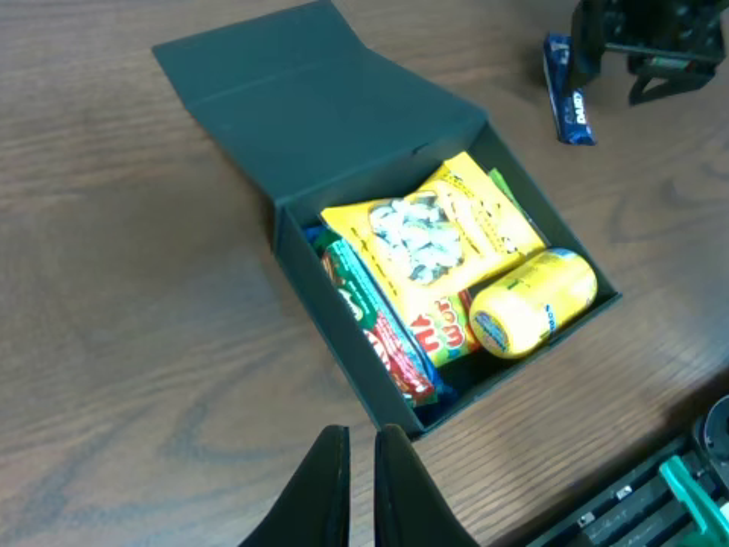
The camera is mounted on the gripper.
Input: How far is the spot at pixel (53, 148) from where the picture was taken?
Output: 40.7cm
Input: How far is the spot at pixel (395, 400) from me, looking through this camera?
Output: 32.2cm
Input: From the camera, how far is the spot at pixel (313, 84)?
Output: 46.6cm
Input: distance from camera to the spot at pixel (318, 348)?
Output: 39.1cm
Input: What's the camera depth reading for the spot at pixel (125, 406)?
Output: 34.7cm
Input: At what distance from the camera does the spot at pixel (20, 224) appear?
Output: 37.8cm
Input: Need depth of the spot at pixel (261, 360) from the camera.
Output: 37.9cm
